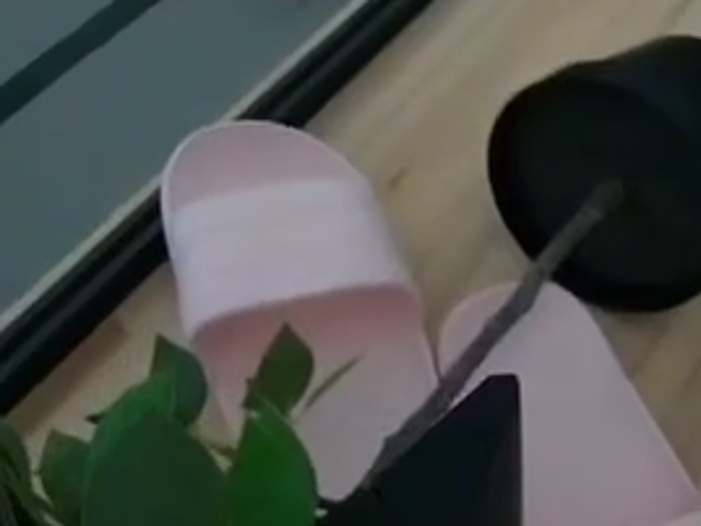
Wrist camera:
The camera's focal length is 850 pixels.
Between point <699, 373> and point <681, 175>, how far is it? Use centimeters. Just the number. 10.6
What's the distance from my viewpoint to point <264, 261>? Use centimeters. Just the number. 36.4
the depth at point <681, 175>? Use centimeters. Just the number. 33.5
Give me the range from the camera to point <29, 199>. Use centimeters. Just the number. 159.3
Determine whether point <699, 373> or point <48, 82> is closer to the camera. point <699, 373>
